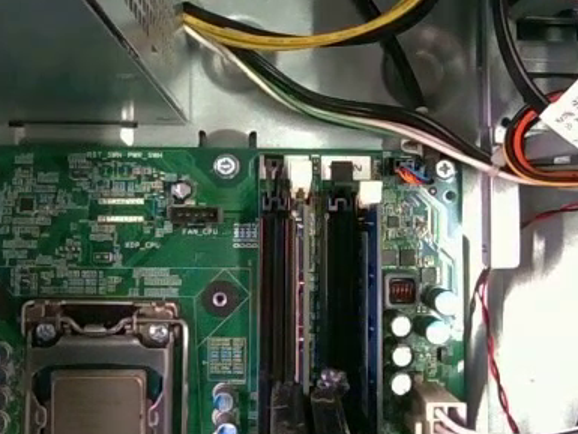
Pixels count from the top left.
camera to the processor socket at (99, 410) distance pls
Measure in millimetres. Looks like 189 millimetres.
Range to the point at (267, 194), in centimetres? Its depth is about 19.5 centimetres.
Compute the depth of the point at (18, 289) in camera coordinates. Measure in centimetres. I'd say 19.2 centimetres.
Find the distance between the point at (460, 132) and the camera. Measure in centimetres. I'd say 21.0 centimetres.
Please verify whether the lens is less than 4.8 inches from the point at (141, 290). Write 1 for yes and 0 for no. 0
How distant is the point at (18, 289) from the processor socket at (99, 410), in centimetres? My estimate is 4.7 centimetres.
